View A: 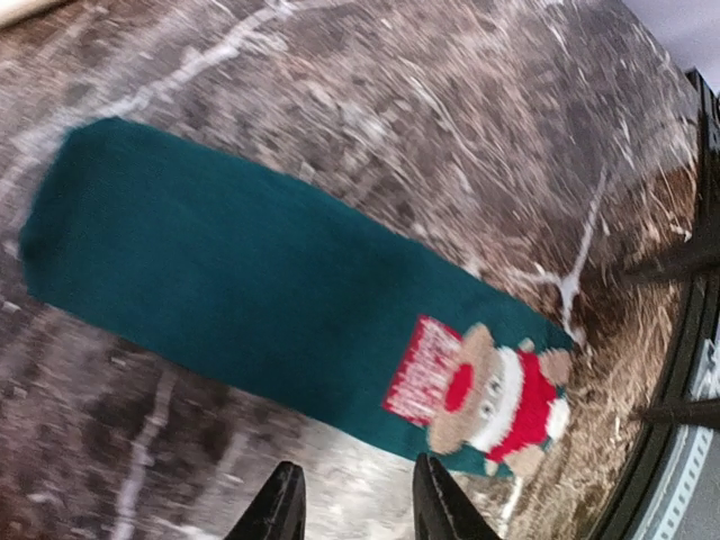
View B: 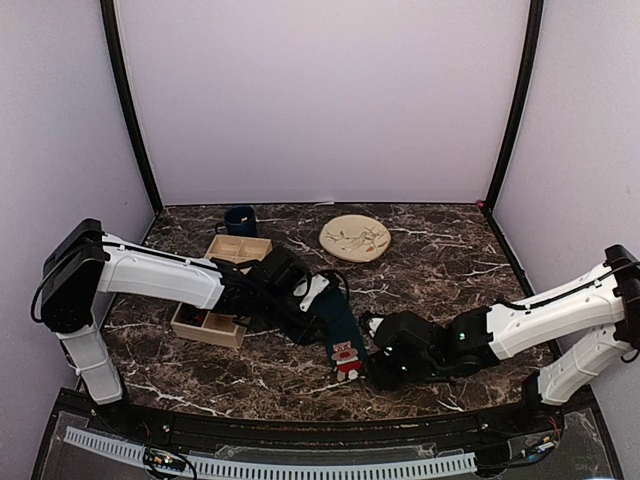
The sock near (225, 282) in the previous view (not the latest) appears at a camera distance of 13.5 cm.
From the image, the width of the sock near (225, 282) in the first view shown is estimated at 7.8 cm.
